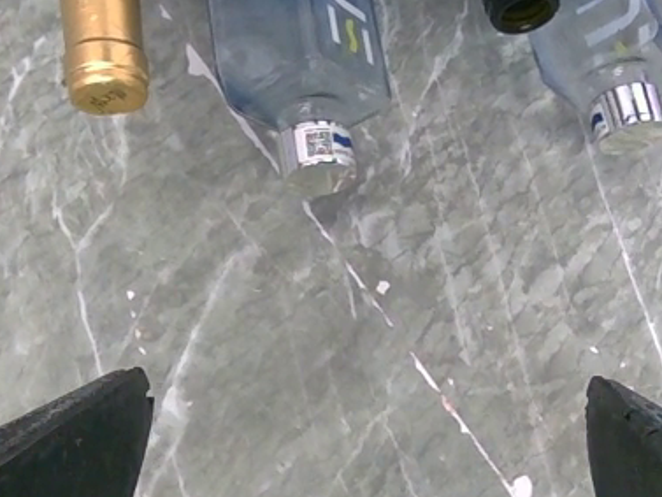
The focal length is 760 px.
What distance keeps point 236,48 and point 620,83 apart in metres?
0.180

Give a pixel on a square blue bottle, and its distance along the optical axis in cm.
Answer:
(297,0), 33.6 cm

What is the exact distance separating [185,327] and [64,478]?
0.275m

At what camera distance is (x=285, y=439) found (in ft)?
1.213

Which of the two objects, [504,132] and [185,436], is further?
[504,132]

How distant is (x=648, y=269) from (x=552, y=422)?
0.107 m

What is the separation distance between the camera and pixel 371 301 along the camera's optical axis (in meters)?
0.397

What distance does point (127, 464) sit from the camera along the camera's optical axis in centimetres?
14.0

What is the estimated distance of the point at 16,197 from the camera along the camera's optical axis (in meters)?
0.404

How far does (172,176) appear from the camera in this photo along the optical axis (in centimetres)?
41.4

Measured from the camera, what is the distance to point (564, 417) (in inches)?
15.05

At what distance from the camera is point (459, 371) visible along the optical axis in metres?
0.387

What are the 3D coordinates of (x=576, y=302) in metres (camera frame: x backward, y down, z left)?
(-0.405, 0.030, -0.135)

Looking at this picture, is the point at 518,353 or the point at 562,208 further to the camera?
the point at 562,208

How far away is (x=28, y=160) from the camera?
16.19 inches

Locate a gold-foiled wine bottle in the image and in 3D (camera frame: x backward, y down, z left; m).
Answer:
(102,27), at (-0.279, -0.077, 0.079)

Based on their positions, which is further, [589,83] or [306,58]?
[589,83]

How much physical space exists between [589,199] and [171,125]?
0.237m

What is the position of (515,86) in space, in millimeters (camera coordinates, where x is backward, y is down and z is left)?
(-449, -95, -110)
